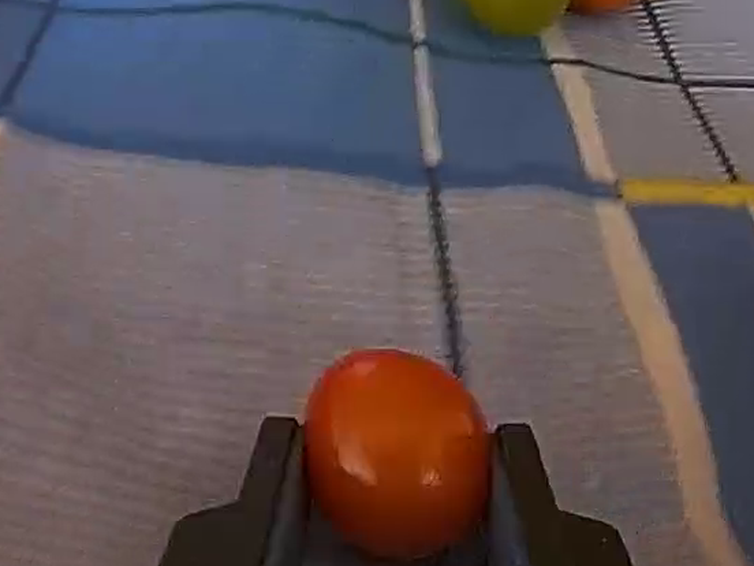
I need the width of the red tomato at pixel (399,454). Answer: 2.6 centimeters.
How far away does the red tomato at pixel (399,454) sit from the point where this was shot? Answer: 11.0 centimeters.
